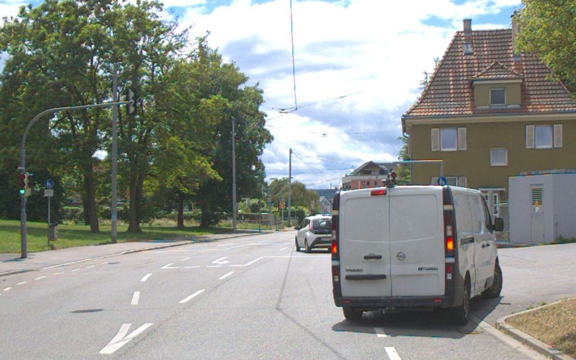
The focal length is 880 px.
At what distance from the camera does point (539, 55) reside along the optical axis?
11.7m

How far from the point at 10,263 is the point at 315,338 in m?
24.3

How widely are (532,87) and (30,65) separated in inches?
1261

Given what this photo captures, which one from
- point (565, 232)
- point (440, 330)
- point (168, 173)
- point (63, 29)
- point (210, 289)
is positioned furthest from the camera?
point (168, 173)

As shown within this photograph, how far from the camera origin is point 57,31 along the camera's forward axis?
63.1 meters

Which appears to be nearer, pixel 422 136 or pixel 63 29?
pixel 422 136

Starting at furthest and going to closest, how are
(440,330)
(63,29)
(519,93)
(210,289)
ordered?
(63,29), (519,93), (210,289), (440,330)

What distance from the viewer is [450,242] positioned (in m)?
12.4

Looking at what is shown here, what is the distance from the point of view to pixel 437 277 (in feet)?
39.4

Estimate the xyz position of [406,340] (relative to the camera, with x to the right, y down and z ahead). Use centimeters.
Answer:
(150, 193, 1105)

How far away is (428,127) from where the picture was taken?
5209cm

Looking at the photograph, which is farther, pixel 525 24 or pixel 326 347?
pixel 525 24

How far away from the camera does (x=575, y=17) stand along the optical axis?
10383mm

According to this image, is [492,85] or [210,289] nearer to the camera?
[210,289]

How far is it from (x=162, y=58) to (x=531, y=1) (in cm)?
5260

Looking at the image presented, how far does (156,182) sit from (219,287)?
53.2 meters

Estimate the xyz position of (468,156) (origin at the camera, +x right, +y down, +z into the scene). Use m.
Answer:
(10.62, -1.30, 51.72)

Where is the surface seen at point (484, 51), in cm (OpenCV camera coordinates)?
(1223, -761, 5508)

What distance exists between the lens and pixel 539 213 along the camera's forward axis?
3472 cm

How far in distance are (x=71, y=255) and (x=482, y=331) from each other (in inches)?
1114

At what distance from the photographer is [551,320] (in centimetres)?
1200

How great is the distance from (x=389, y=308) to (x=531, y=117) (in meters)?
41.5

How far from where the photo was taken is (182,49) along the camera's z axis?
6867 cm
